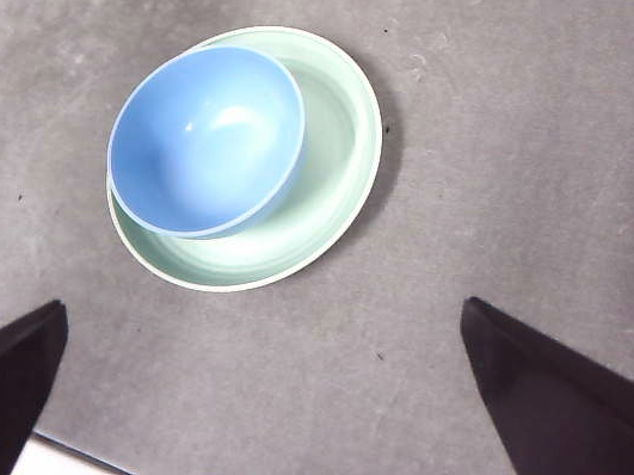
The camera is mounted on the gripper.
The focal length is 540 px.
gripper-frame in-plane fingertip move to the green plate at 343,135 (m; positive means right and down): [+0.055, +0.029]
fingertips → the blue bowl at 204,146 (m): 0.290
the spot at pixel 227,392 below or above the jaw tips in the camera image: below
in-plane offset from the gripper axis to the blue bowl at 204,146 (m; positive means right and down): [-0.045, +0.045]
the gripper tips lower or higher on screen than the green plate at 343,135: lower
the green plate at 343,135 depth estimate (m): 0.373
